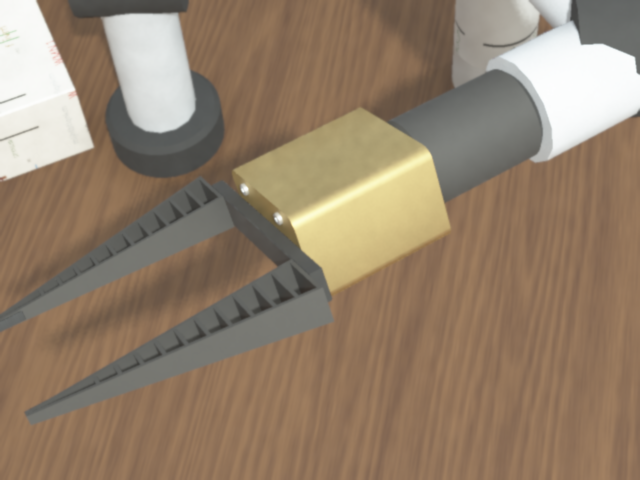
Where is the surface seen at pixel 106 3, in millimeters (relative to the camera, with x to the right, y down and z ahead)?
(-134, -148, 773)

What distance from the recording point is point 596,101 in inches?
20.39

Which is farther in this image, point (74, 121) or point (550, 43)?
point (74, 121)

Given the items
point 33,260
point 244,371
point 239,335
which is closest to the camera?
point 239,335

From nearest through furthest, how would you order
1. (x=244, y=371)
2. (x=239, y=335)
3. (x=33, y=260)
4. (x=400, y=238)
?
(x=239, y=335) < (x=400, y=238) < (x=244, y=371) < (x=33, y=260)

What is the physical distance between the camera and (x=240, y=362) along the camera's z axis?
2.685 ft

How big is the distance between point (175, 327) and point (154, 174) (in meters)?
0.459

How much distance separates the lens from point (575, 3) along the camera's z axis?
20.71 inches

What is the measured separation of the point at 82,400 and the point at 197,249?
43.3 centimetres

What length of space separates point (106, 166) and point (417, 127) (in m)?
0.461

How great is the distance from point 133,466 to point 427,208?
36.5 cm

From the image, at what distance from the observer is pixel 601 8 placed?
0.521 metres

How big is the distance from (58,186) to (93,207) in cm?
3.5

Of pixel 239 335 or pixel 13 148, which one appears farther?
pixel 13 148

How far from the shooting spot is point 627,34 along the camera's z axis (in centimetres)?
51.9

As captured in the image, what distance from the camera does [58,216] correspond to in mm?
895

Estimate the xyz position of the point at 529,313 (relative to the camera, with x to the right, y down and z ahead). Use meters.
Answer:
(0.141, 0.049, 0.828)

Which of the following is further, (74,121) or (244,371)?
(74,121)

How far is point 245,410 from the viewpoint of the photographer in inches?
31.42

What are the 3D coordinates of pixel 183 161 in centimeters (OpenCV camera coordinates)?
(-9.9, -5.7, 89.4)

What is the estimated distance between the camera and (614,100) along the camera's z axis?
0.522m

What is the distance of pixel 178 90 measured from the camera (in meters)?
0.865

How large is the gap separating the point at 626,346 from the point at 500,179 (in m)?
0.157
